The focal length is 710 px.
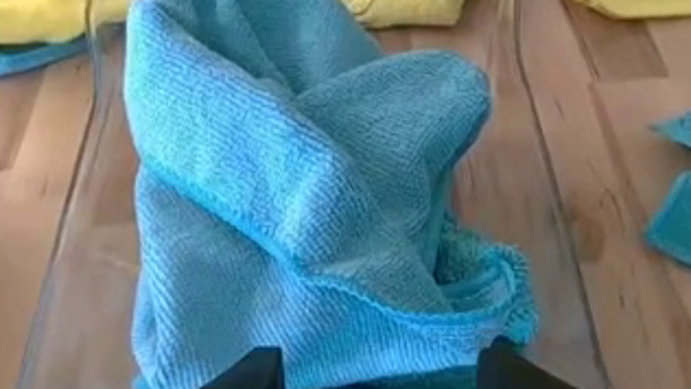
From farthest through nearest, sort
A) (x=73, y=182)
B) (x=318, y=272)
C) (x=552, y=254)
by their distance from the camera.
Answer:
(x=73, y=182) > (x=552, y=254) > (x=318, y=272)

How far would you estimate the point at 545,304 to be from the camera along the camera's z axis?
0.301m

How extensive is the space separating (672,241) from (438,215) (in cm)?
12.3

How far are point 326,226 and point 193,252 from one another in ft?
0.147

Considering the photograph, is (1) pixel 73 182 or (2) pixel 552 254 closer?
(2) pixel 552 254

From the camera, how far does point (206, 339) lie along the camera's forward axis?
0.685 feet

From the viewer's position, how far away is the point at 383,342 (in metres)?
0.209

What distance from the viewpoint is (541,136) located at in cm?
36.6

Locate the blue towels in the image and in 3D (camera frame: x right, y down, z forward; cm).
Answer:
(298, 191), at (-1.4, -0.1, 21.8)

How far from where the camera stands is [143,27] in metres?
0.248

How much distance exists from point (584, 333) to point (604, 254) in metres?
0.043

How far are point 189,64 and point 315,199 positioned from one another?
0.221ft

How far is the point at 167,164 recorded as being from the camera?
23.6 centimetres

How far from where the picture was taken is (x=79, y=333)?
0.311 metres

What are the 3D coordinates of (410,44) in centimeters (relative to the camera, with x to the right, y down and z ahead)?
(3.7, -8.6, 42.1)

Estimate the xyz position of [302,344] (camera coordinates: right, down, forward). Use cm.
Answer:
(-1.3, 4.6, 21.2)

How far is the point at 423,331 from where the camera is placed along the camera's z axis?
19.8cm
